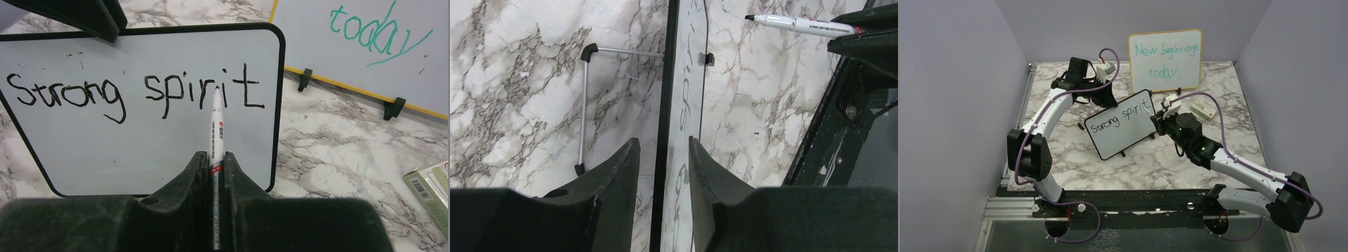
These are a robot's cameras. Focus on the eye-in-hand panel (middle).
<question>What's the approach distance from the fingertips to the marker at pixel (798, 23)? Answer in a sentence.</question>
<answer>For the fingertips to be even with the marker at pixel (798, 23), the arm must advance 7.5 cm.</answer>
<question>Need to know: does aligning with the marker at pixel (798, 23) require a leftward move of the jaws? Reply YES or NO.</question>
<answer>NO</answer>
